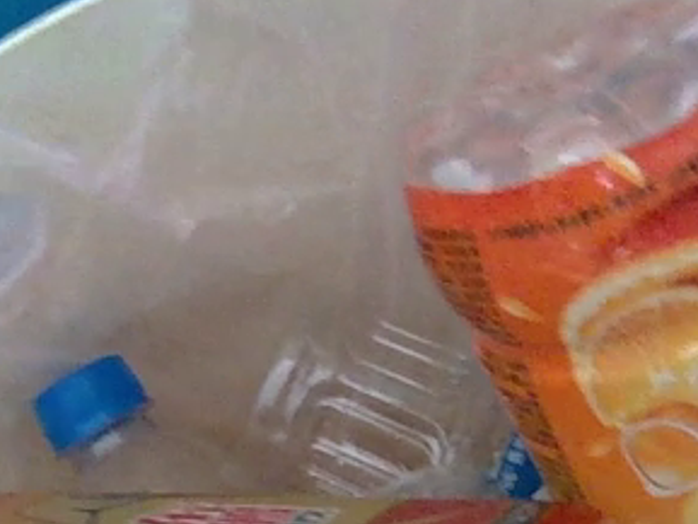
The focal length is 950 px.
**Depth check: which is nearer the camera, pixel (278, 394) or pixel (119, 13)?**
Pixel (119, 13)

**Taking depth into account, what's the distance between pixel (303, 332) and pixel (59, 484)? In centimetres, please.**
8.5 cm

**Estimate the camera's range to pixel (303, 332). In centimetres, please.**
27.5 cm

**Could you check if pixel (59, 484) is closer to the camera than 10 cm?**
No

**Compute the depth of pixel (129, 211) in camera coordinates. In centimetres, please.**
24.1 cm

**What's the spatial distance between pixel (160, 124) and pixel (479, 141)? In centimetres, please.**
9.8 cm

**Looking at this photo, is pixel (479, 141) or pixel (160, 124) farther from where the picture was taken?**
Pixel (160, 124)

